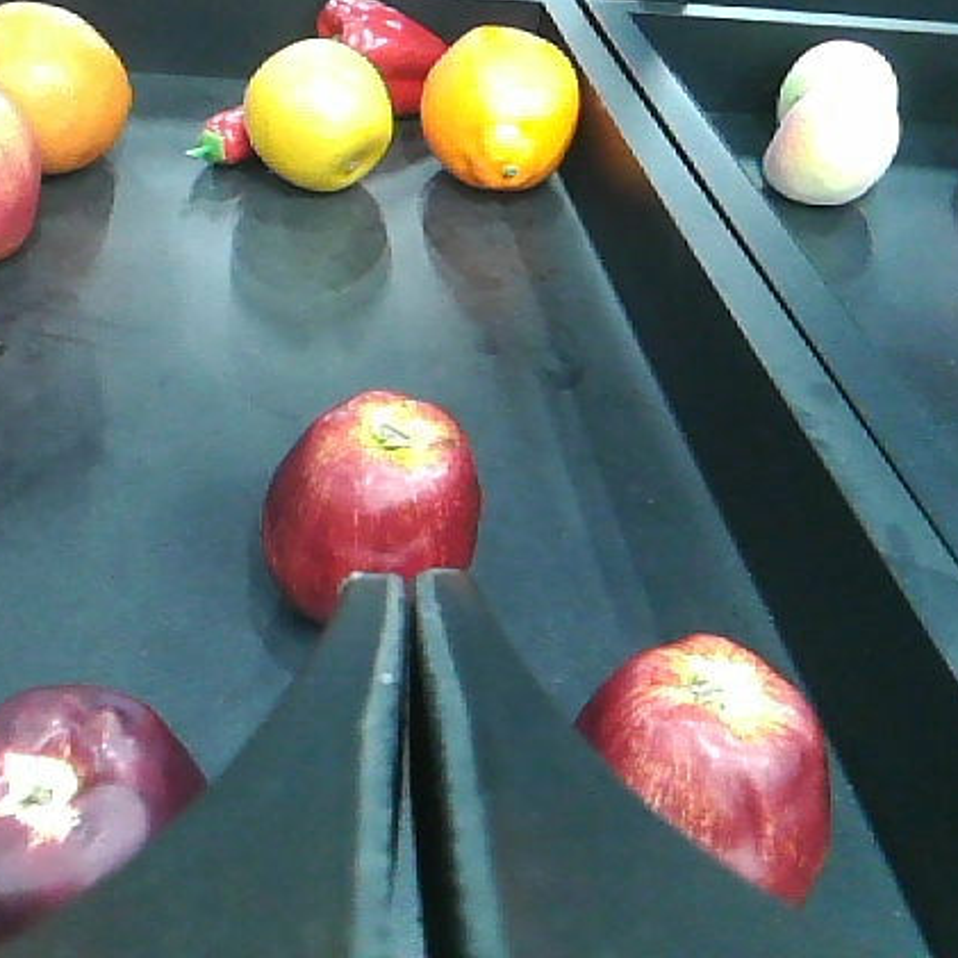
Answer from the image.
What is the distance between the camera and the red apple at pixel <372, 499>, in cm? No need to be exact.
About 36cm.
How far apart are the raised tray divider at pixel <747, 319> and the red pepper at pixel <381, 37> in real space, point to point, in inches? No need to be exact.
About 14in.
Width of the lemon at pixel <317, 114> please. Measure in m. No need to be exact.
About 0.08m.
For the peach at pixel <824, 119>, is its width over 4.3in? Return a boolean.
False
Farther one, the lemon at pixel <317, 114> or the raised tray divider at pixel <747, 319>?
The lemon.
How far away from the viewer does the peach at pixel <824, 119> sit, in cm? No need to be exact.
About 67cm.
